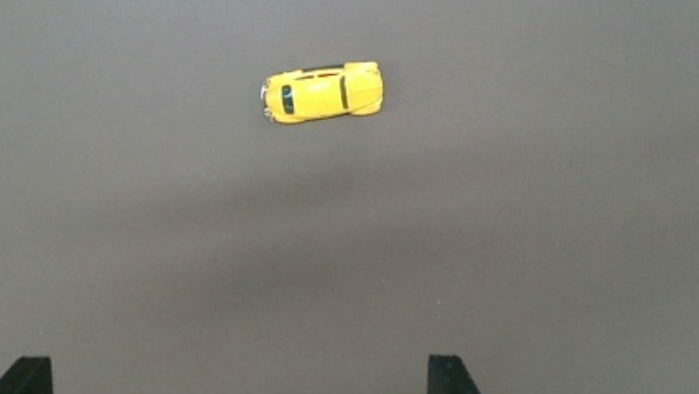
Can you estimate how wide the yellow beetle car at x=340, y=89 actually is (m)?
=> Around 0.044 m.
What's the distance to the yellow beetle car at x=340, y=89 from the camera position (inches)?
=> Around 22.1 in.
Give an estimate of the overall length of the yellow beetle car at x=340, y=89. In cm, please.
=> Around 10.9 cm.
